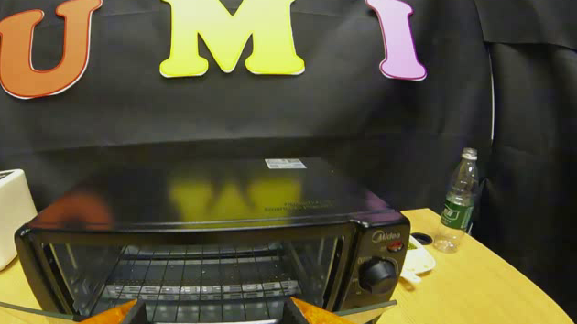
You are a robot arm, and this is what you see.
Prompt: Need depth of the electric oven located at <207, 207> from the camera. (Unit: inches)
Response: 8.5 inches.

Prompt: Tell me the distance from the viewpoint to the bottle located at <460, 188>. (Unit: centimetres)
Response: 43.4 centimetres.

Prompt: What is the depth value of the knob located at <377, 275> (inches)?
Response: 8.2 inches.

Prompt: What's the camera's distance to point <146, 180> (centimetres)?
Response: 28.0 centimetres.

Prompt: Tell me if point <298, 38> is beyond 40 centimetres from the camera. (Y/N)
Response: Y.

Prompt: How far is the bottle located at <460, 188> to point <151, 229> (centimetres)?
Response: 46.5 centimetres.

